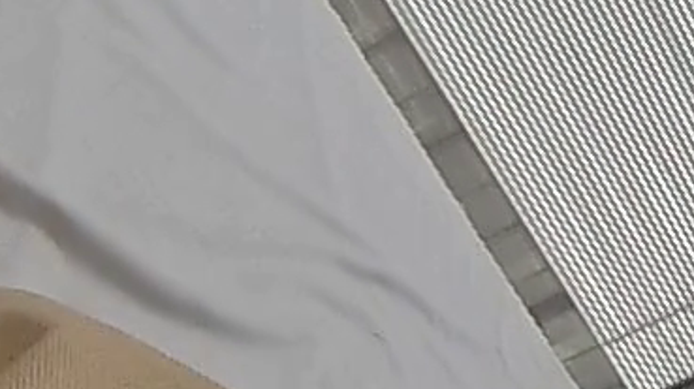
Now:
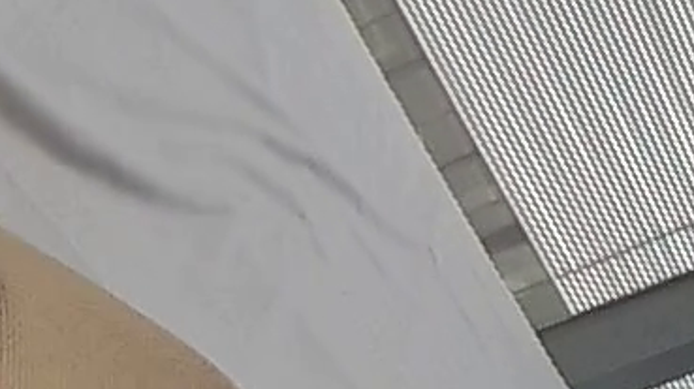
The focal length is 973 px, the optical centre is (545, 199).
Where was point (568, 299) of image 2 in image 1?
[626, 376]
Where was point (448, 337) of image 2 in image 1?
out of view
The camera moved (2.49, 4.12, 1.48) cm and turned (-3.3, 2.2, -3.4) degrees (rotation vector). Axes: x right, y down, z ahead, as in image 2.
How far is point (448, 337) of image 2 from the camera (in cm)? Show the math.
Same point in image 1: out of view, so can't triangulate
Depth ~ 107.8 cm
